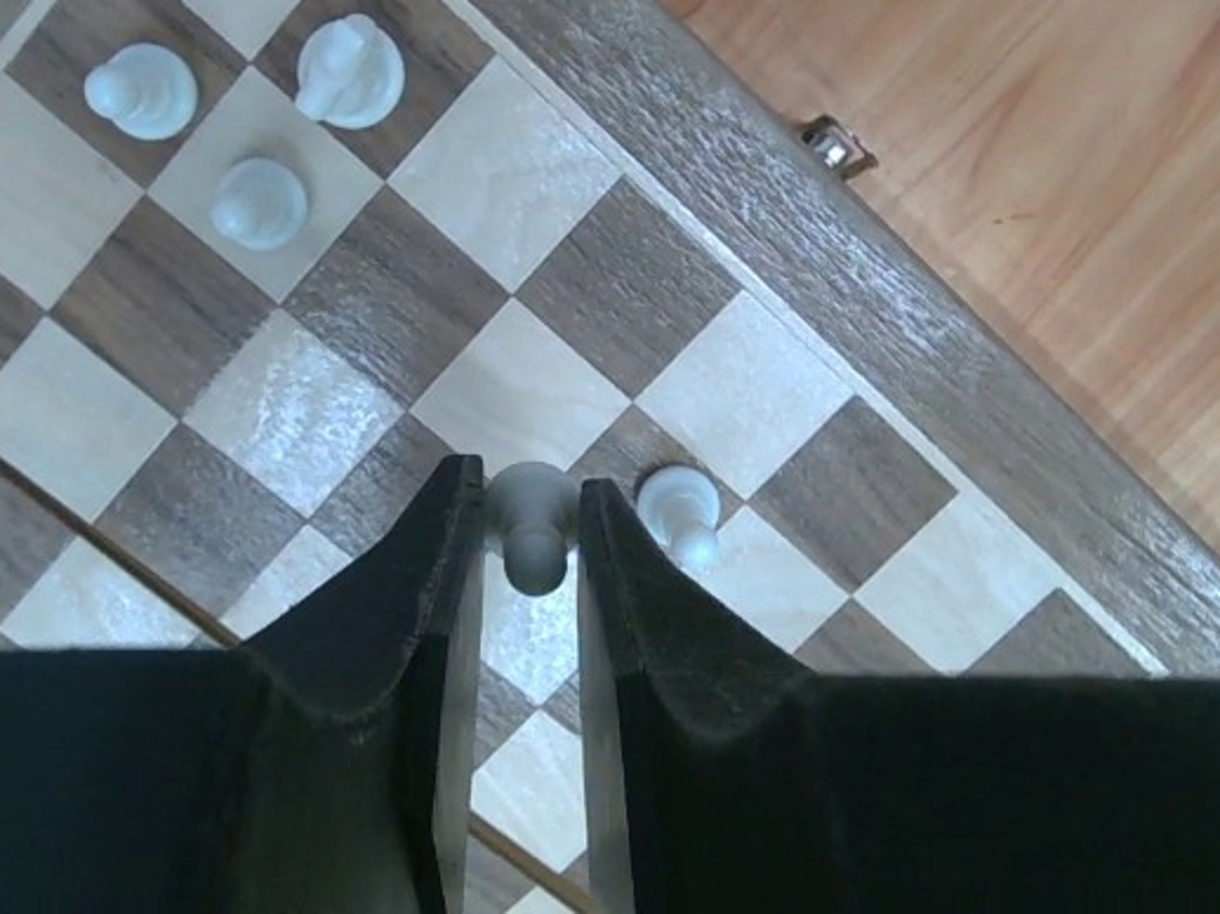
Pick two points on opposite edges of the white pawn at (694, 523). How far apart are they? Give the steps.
Actual size ≈ 1.9 cm
Edges: (653, 474), (717, 550)
Size in the image = √((717 - 653)² + (550 - 474)²) = 99 px
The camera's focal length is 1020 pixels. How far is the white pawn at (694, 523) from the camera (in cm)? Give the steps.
Depth = focal length × actual size / size in the image = 1020 × 1.9 / 99 = 19.6 cm
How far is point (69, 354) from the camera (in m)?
0.187
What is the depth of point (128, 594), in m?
0.200
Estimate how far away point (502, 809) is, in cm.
21.5
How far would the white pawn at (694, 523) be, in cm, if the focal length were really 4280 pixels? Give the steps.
Depth = focal length × actual size / size in the image = 4280 × 1.9 / 99 = 82.1 cm
